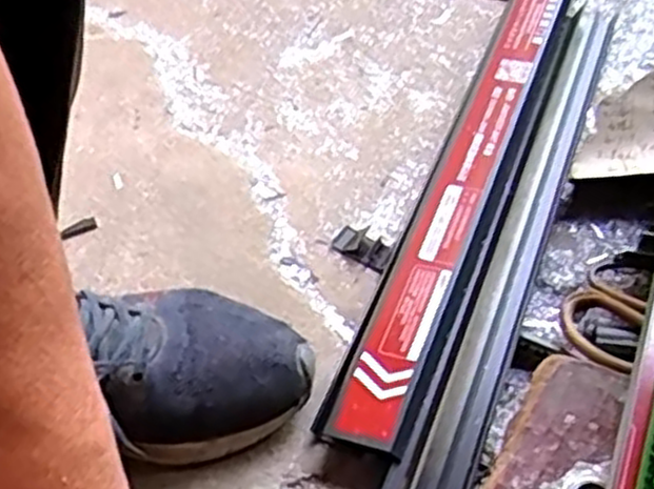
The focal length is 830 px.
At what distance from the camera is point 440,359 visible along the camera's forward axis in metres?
0.51

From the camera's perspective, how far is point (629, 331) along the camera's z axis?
503 millimetres

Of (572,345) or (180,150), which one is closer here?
(572,345)

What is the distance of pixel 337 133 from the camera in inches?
27.05

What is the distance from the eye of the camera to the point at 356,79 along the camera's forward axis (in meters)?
0.73

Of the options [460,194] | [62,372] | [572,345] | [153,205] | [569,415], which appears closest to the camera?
[62,372]

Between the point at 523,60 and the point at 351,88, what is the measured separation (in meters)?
0.15

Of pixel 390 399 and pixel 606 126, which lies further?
pixel 606 126

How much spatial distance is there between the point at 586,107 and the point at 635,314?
0.704ft

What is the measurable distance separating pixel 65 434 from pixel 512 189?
0.43m

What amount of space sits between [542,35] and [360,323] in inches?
11.86

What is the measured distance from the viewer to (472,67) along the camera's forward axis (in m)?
0.71

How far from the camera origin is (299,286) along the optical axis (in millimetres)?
582

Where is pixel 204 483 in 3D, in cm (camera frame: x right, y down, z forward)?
(-7.2, 14.2, 49.3)

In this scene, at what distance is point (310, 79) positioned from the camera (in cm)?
73.5

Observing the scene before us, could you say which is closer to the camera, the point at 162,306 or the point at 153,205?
the point at 162,306

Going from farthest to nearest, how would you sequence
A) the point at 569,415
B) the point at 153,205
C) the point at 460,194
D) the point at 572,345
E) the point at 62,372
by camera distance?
the point at 153,205, the point at 460,194, the point at 572,345, the point at 569,415, the point at 62,372

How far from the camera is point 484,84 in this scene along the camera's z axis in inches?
26.29

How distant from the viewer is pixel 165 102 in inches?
28.92

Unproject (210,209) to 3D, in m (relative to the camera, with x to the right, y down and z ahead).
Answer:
(-0.088, -0.026, 0.639)

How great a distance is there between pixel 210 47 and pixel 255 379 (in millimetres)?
407

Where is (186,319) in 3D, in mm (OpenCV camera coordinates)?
(-85, 46, 510)
